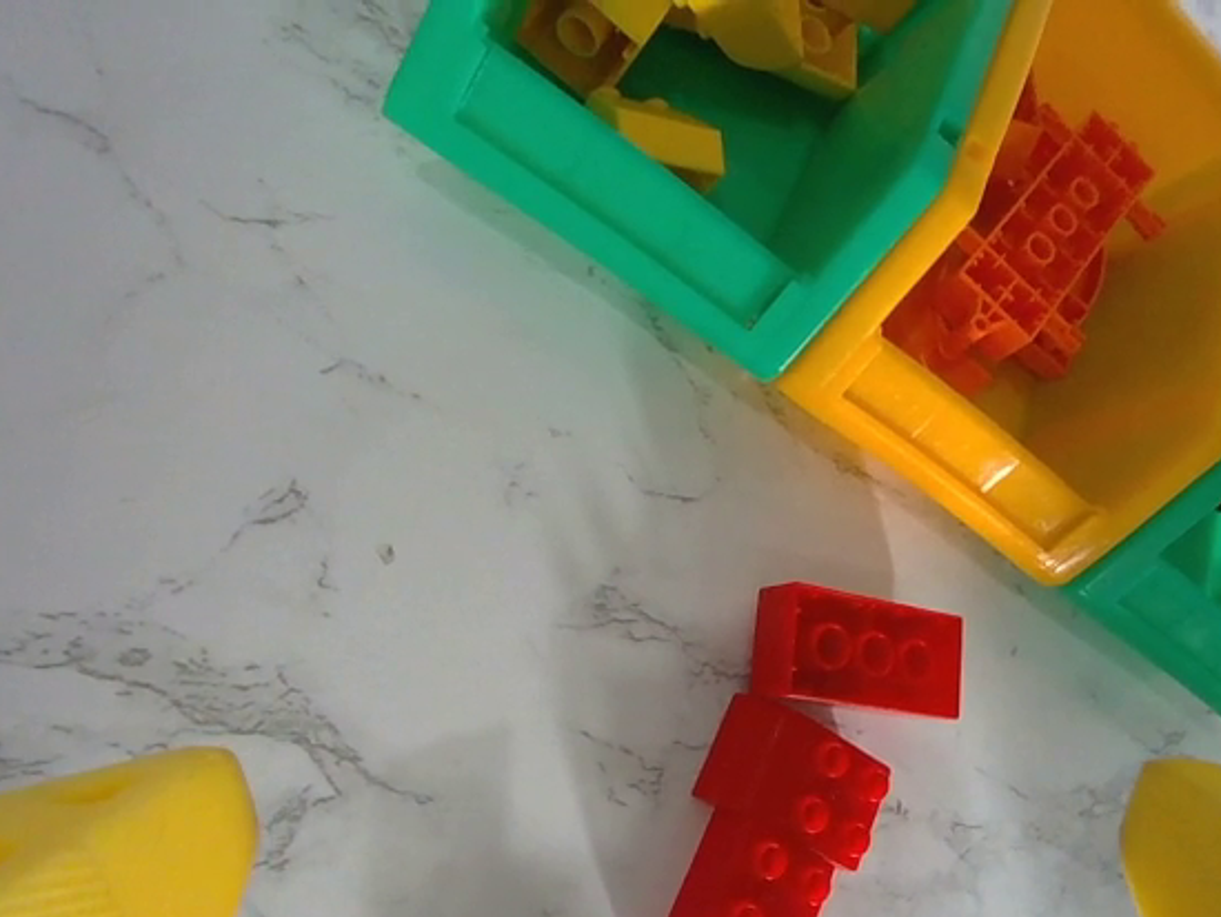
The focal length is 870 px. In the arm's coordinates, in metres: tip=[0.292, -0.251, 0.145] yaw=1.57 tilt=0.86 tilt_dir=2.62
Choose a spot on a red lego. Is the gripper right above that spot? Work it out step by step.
Red lego: pixel (826, 645)
Where the gripper would land: (412, 748)
Offset right in the image ≈ 0.108 m
Offset up in the image ≈ 0.029 m
Image right, in the arm's axes = (cos(yaw), sin(yaw)) = (cos(1.57), sin(1.57)) = (0.001, 1.000)
Image up, in the arm's axes = (-sin(yaw), cos(yaw)) = (-1.000, 0.001)
Move = offset right * image right + offset up * image up = 0.108 * (0.001, 1.000) + 0.029 * (-1.000, 0.001) = (-0.029, 0.108) m
Target = tip + move = (0.292, -0.251) + (-0.029, 0.108) = (0.263, -0.143) m
Length of the move = sqrt((-0.029)^2 + 0.108^2) = 0.112 m
Lined up (within 0.02 m)? 0.112 >= 0.02, so no
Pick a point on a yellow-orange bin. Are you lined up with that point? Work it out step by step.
Yellow-orange bin: pixel (1137, 409)
Where the gripper would land: (412, 748)
Offset right in the image ≈ 0.209 m
Offset up in the image ≈ 0.106 m
Image right, in the arm's axes = (cos(yaw), sin(yaw)) = (cos(1.57), sin(1.57)) = (0.001, 1.000)
Image up, in the arm's axes = (-sin(yaw), cos(yaw)) = (-1.000, 0.001)
Move = offset right * image right + offset up * image up = 0.209 * (0.001, 1.000) + 0.106 * (-1.000, 0.001) = (-0.106, 0.209) m
Target = tip + move = (0.292, -0.251) + (-0.106, 0.209) = (0.186, -0.042) m
Length of the move = sqrt((-0.106)^2 + 0.209^2) = 0.234 m
Lined up (within 0.02 m)? 0.234 >= 0.02, so no
